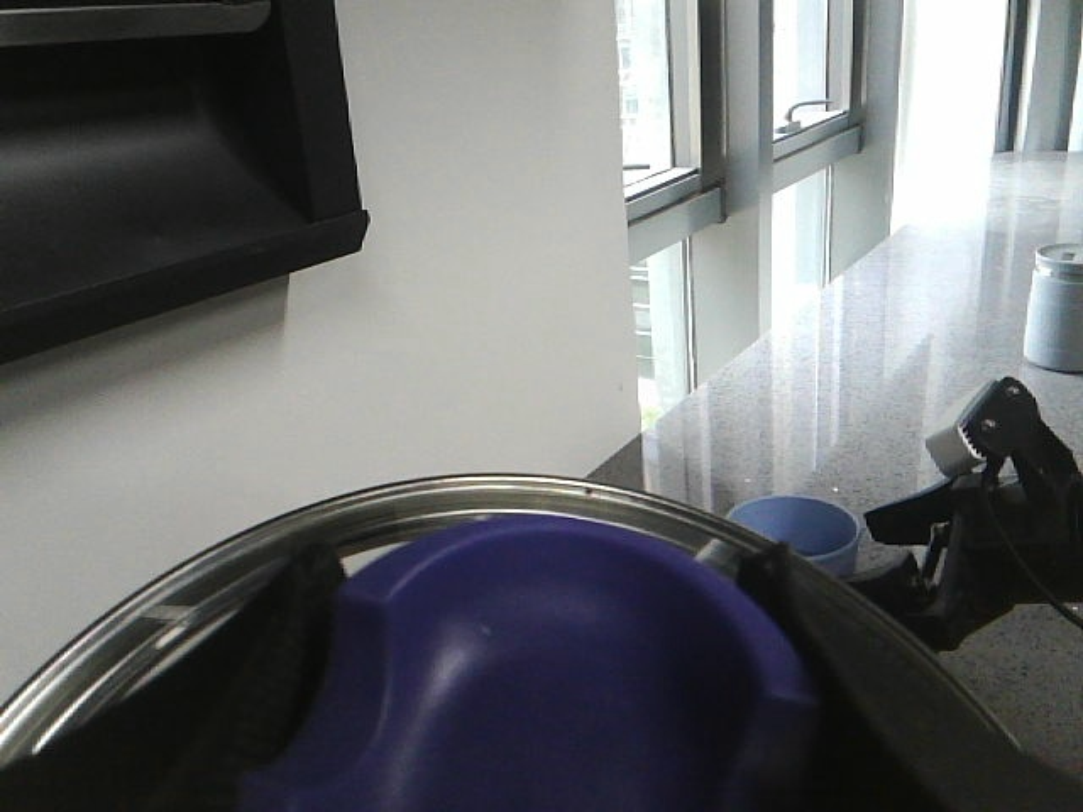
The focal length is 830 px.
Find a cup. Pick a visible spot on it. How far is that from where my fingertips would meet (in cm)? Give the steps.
Where the fingertips would meet: at (539, 609), depth ~ 11.6 cm
Cup: at (794, 526), depth ~ 57.0 cm
Forward = object depth - fingertip depth = 57.0 - 11.6 = 45.4 cm
Right of the fingertips ~ 17.2 cm
Down from the fingertips ~ 7.2 cm
Distance = sqrt(forward**2 + right**2 + down**2) = sqrt(45.4**2 + 17.2**2 + 7.2**2) = 49.1 cm
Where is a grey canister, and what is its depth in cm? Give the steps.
Location: (1055, 307)
Edges: (1052, 244), (1052, 371)
Apparent span = 371 - 244 = 127 px
Actual span ~ 15.1 cm
Distance from the camera = focal length * actual span / apparent span = 830 * 15.1 / 127 = 98.7 cm
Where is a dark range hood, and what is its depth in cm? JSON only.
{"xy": [153, 154], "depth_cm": 39.9}
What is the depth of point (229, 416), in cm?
49.1
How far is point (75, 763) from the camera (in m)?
0.063
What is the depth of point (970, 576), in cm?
42.5
